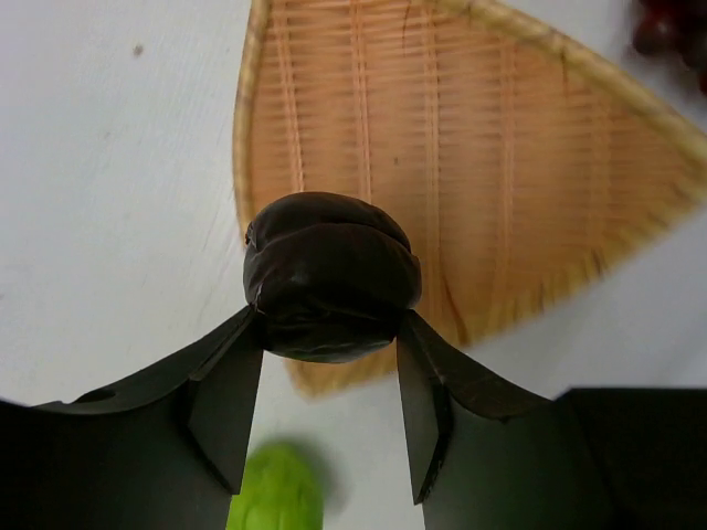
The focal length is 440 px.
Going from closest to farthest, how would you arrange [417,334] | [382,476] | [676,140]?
[417,334] → [676,140] → [382,476]

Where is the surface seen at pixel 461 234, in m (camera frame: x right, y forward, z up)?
(0.066, 0.245, 0.020)

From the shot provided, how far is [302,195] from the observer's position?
14.2 cm

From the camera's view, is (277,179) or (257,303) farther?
(277,179)

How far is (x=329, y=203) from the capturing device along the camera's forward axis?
0.140 meters

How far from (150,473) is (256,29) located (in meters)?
0.215

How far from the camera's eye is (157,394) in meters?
0.076

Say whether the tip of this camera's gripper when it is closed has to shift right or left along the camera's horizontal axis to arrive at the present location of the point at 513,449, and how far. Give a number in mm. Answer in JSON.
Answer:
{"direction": "right", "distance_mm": 24}

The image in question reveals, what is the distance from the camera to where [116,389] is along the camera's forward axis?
0.264 ft

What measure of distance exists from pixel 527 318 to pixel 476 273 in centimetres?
3.8

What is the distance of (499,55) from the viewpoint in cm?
21.0

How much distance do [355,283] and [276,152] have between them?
145mm

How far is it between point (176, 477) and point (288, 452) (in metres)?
0.232

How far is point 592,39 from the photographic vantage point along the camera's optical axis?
0.734ft

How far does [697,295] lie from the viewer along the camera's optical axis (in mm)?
242

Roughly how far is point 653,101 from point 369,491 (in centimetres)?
27.9

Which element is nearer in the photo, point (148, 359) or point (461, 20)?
point (461, 20)

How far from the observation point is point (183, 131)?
0.267m

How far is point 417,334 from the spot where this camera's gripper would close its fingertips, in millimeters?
42

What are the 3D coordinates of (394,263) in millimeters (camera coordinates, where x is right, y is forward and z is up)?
(15, 133, 2)

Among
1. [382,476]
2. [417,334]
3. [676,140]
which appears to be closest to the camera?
[417,334]

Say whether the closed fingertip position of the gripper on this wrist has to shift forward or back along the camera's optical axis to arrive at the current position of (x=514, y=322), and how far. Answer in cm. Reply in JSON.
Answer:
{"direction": "forward", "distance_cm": 7.1}

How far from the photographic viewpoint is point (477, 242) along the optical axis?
0.794 feet

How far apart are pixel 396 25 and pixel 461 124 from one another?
0.060 metres

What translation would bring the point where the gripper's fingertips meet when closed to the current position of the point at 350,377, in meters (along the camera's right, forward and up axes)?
(0.008, 0.093, -0.043)

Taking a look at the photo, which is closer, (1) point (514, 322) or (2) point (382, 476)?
(1) point (514, 322)

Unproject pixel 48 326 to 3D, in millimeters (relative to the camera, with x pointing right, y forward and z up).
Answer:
(-216, 312, -42)
